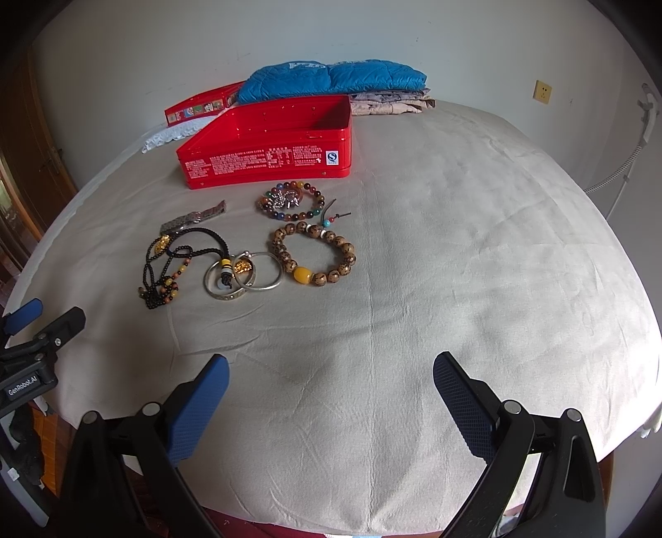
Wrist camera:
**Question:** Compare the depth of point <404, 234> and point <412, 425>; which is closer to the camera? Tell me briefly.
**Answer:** It's point <412, 425>.

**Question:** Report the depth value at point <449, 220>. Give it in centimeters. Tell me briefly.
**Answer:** 25.6 cm, roughly.

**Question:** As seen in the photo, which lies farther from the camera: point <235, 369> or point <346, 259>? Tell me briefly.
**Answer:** Point <346, 259> is further.

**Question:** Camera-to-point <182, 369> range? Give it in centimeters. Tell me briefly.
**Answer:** The depth is 16.6 cm.

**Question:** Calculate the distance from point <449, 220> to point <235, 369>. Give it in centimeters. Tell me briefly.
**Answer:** Close to 25.6 cm.

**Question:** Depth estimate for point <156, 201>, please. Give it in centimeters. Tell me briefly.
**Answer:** Point <156, 201> sits about 32.2 cm away.

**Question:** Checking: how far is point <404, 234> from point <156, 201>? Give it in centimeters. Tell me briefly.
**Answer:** Straight line: 37.0 cm.

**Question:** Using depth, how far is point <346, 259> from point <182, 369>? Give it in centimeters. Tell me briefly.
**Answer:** approx 16.3 cm

